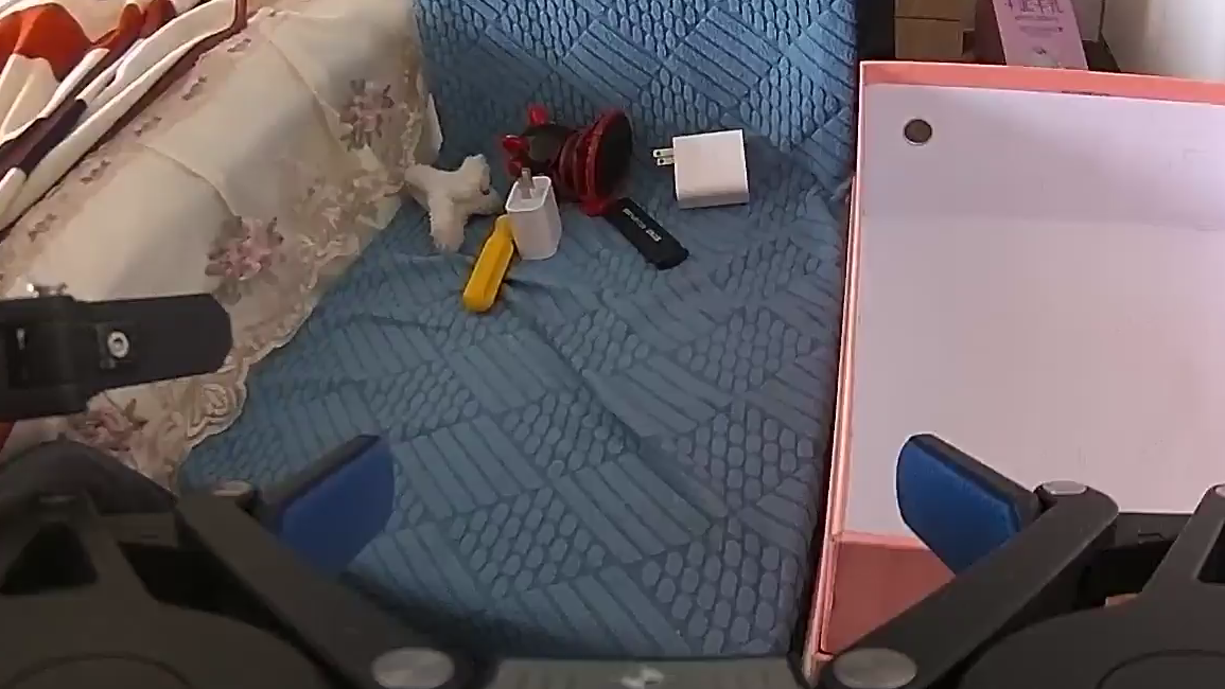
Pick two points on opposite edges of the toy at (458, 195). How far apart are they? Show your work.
Real size ≈ 5.5 cm
Endpoints: (427, 211), (490, 180)
Size in pixels = √((490 − 427)² + (211 − 180)²) = 70 px
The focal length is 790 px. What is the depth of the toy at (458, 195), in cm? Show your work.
Depth = focal length × real size / size in pixels = 790 × 5.5 / 70 = 62.1 cm
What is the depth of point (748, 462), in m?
0.382
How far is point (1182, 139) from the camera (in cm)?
43.1
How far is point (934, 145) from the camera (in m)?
0.490
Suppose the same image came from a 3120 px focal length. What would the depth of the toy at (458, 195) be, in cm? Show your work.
Depth = focal length × real size / size in pixels = 3120 × 5.5 / 70 = 245.1 cm
